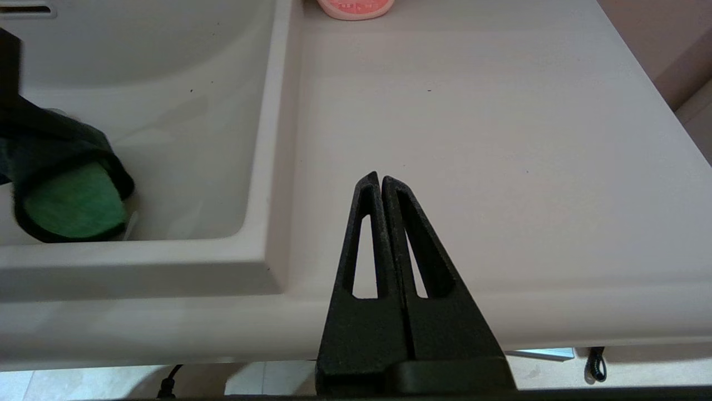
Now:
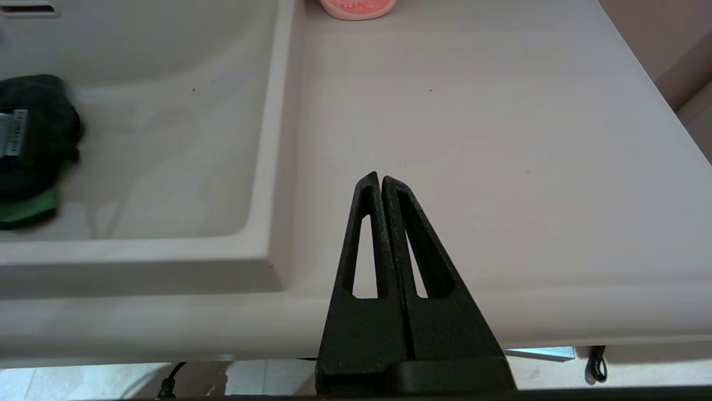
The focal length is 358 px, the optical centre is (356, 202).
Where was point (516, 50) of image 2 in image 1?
[515, 50]
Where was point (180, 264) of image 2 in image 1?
[177, 267]
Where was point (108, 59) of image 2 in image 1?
[106, 60]
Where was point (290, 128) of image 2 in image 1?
[287, 130]
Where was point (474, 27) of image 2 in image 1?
[472, 26]
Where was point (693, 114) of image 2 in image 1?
[692, 113]
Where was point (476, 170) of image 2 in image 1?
[475, 171]
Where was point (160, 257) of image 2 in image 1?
[156, 259]
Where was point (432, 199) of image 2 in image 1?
[430, 200]
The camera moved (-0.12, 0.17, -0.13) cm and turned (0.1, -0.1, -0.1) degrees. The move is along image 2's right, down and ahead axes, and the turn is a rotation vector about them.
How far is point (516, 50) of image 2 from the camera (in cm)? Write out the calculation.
Same point in image 1: (515, 50)
Lens distortion: small
With the camera's turn undone = (515, 50) rotated by (-0.1, 0.1, 0.1) degrees = (516, 51)
Disparity in y = 51 - 50 = 1 px, too small to triangulate
Depth by eye ≈ 38.4 cm
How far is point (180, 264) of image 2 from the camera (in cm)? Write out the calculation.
Same point in image 1: (177, 267)
Lens distortion: small
With the camera's turn undone = (177, 267) rotated by (-0.1, 0.1, 0.1) degrees = (178, 267)
Disparity in y = 267 - 264 = 3 px, too small to triangulate
Depth by eye ≈ 20.9 cm
